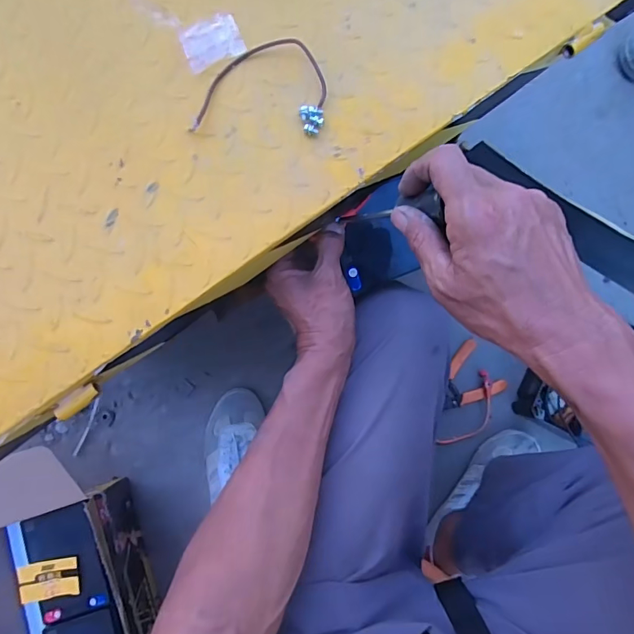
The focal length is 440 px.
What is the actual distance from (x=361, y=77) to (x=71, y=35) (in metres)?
0.245

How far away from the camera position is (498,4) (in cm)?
38.1

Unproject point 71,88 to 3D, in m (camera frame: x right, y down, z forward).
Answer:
(-0.204, -0.190, 0.363)

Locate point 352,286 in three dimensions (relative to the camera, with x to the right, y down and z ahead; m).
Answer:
(0.035, -0.030, 0.436)

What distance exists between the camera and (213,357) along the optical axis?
77.2 centimetres

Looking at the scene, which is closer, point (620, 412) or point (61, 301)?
point (620, 412)

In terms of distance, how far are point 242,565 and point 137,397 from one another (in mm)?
507

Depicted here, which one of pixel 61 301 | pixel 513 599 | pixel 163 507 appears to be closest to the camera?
pixel 61 301

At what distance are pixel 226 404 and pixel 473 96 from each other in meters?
0.571

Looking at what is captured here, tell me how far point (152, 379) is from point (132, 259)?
463 mm

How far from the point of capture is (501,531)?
534 mm

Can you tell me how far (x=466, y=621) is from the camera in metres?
0.422

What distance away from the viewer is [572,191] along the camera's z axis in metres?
0.788

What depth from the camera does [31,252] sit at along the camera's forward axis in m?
0.346

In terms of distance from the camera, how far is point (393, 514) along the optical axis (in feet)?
1.389

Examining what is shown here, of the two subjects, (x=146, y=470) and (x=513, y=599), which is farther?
(x=146, y=470)

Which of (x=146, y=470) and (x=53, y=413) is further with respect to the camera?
(x=146, y=470)

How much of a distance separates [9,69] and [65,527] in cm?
57.7

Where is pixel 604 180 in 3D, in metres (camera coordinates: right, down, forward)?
(0.525, -0.248, 0.796)

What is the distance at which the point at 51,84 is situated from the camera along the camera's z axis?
36.2 centimetres

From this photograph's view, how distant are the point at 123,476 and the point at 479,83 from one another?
0.750 meters

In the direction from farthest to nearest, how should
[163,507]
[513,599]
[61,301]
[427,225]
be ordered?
1. [163,507]
2. [513,599]
3. [61,301]
4. [427,225]

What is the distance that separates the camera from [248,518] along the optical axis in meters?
0.337
